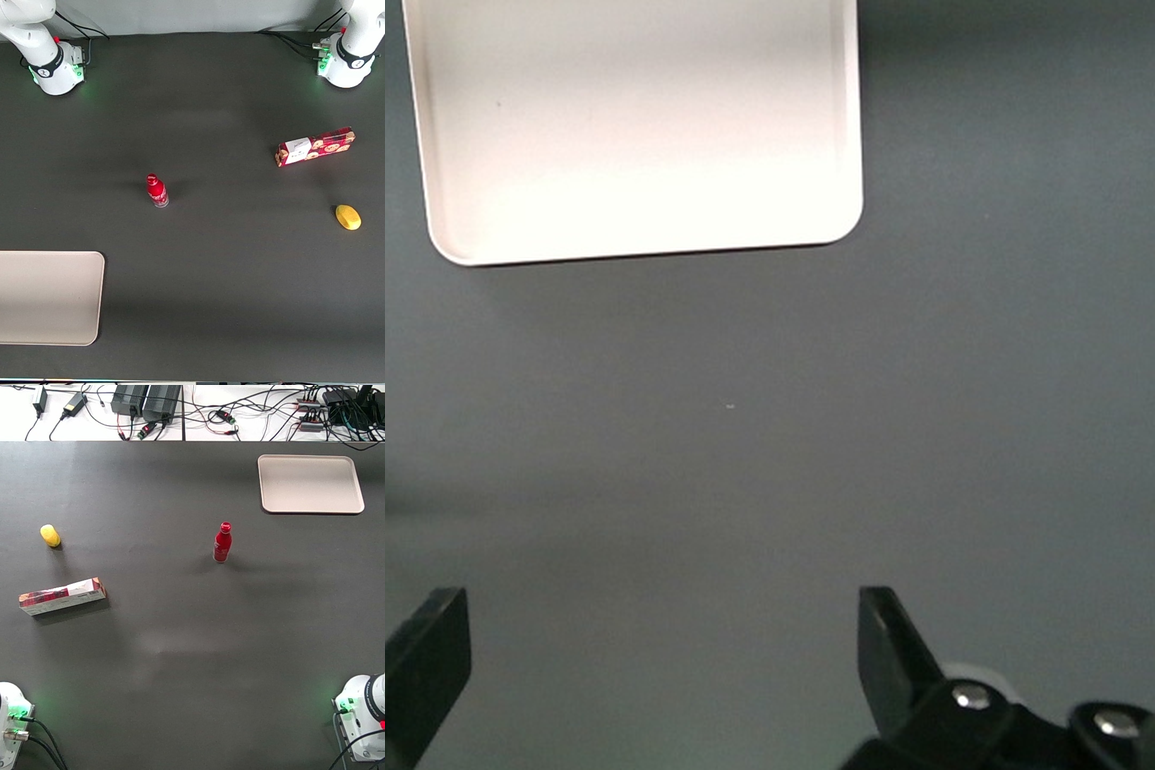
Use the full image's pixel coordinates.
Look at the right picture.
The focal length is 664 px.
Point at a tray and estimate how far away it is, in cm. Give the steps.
Position in the image: (631, 114)
Edge pixels: (415, 112), (858, 100)
Apparent size = sqrt((858 - 415)^2 + (112 - 100)^2) = 443 px
Physical size ≈ 38.4 cm
Distance from the camera = focal length * physical size / apparent size = 664 * 38.4 / 443 = 57.6 cm
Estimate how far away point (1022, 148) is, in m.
0.575
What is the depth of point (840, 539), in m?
0.620
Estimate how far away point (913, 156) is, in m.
0.576
